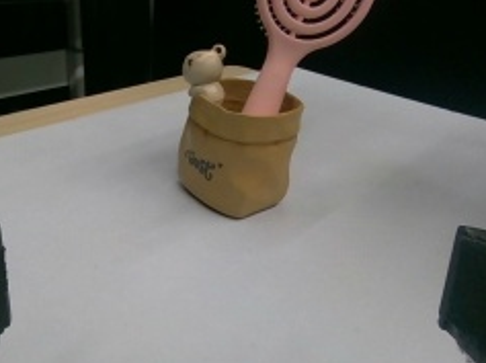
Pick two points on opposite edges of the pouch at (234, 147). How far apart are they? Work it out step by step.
Real span ≈ 7.8 cm
Opposite edges: (181, 136), (289, 159)
Span in the image = sqrt((289 - 181)^2 + (159 - 136)^2) = 110 px
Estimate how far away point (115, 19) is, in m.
1.937
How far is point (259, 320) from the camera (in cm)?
23.7
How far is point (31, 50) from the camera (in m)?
1.747
